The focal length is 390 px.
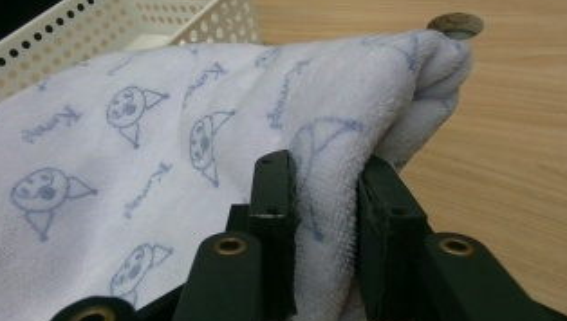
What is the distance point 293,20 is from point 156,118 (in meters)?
0.32

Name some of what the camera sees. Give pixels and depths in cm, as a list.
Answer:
- grommet (455, 26): 36.4 cm

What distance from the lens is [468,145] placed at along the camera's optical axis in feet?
0.88

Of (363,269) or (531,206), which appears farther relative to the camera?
(531,206)

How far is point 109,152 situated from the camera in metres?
0.17

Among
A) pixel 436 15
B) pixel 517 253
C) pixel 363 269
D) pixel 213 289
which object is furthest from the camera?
pixel 436 15

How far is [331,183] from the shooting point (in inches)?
3.32

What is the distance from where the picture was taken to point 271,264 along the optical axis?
0.241ft

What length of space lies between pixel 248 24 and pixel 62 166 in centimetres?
26.4

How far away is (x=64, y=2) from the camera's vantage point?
0.42 m

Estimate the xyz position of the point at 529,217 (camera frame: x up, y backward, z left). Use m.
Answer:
(-0.033, -0.224, -0.141)

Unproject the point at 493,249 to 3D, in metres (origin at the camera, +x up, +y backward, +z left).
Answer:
(-0.049, -0.216, -0.116)

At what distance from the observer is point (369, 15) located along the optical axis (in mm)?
413

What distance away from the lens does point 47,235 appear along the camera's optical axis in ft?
0.43

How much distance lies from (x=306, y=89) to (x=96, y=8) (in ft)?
1.43

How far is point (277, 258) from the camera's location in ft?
0.24

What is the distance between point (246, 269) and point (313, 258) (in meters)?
0.03

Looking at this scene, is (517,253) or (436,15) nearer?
(517,253)
